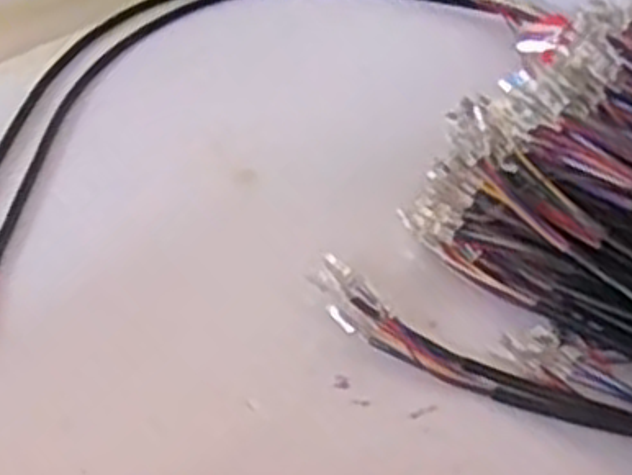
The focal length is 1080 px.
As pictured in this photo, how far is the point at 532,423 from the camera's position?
1.372ft

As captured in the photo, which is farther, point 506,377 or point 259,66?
point 259,66

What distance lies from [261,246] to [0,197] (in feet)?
0.372

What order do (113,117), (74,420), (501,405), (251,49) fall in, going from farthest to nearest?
(251,49), (113,117), (501,405), (74,420)

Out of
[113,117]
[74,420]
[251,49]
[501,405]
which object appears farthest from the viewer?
[251,49]

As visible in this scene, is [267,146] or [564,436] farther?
[267,146]

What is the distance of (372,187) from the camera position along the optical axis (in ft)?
1.621

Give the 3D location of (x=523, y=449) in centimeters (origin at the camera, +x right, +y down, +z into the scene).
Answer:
(7.7, 7.9, 41.1)

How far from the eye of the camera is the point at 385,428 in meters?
0.410

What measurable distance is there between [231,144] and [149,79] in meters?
0.059

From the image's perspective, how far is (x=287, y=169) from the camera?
1.635 ft

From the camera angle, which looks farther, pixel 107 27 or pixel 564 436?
pixel 107 27

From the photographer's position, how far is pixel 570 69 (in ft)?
1.592

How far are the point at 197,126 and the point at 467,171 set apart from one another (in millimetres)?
131

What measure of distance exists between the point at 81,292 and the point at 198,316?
1.90 inches

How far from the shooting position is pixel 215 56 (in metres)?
0.549

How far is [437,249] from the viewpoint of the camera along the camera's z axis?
462 mm

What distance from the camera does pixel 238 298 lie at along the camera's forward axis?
0.437 meters

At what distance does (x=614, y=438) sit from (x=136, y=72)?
277mm

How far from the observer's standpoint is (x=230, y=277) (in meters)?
0.444

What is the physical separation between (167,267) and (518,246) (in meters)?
0.147

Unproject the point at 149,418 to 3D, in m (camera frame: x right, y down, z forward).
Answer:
(-0.061, 0.067, 0.391)

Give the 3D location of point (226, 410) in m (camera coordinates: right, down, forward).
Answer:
(-0.033, 0.065, 0.401)
